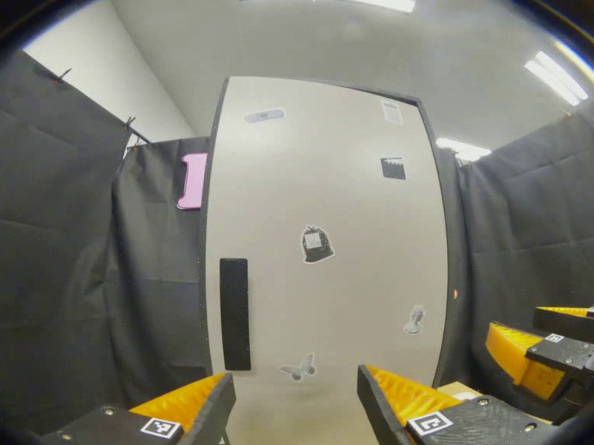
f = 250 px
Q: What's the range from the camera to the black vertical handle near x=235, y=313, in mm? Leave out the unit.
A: 264
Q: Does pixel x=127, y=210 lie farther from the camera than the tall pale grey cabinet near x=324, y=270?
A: yes
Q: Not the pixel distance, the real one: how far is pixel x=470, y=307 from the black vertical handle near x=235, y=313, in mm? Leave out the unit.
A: 1127
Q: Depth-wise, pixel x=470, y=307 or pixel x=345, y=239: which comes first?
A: pixel x=345, y=239
